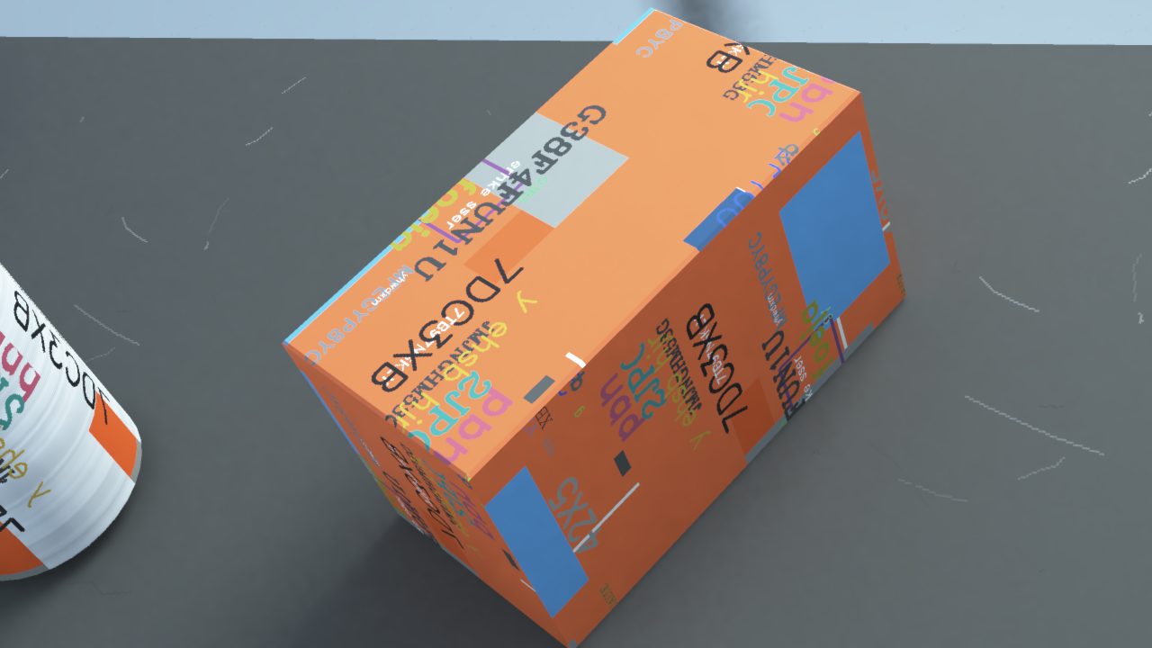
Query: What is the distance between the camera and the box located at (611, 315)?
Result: 336 mm.
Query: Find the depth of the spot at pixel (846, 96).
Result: 357 mm.
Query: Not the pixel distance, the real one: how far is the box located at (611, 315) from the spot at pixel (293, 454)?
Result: 137 mm.
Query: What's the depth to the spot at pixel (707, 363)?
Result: 360 mm.
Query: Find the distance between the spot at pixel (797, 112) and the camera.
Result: 358 mm.
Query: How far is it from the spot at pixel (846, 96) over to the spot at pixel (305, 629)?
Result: 184 mm.
